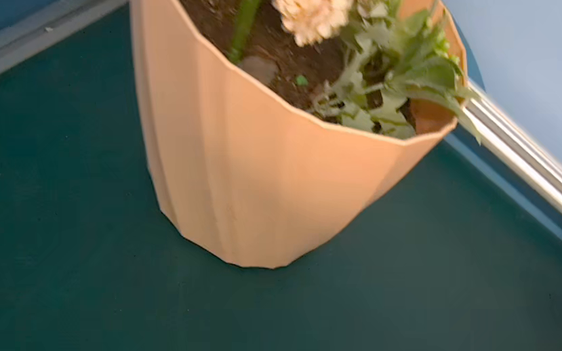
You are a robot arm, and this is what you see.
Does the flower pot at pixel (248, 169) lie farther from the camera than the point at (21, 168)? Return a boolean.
false
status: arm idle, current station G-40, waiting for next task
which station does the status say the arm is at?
station G-40
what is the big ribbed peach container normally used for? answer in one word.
planting
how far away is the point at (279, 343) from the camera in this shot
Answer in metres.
0.335
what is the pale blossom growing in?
a peach-coloured pot
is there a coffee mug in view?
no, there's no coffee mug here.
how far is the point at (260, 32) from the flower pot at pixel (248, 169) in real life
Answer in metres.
0.077
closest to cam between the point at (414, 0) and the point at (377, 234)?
point at (414, 0)
